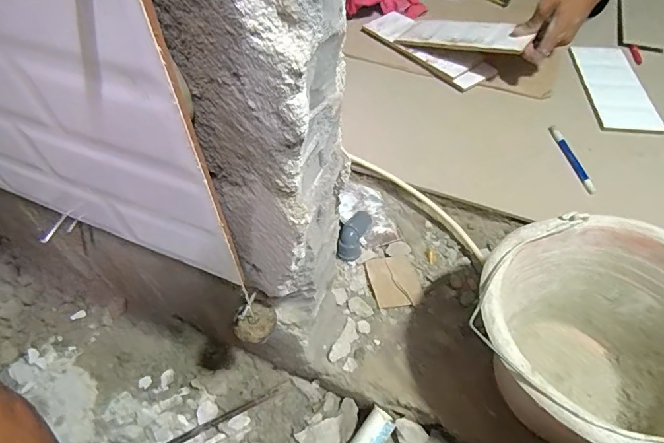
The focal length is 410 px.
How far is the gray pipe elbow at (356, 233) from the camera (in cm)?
58.7
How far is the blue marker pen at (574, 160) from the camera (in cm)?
65.4
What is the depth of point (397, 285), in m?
0.568
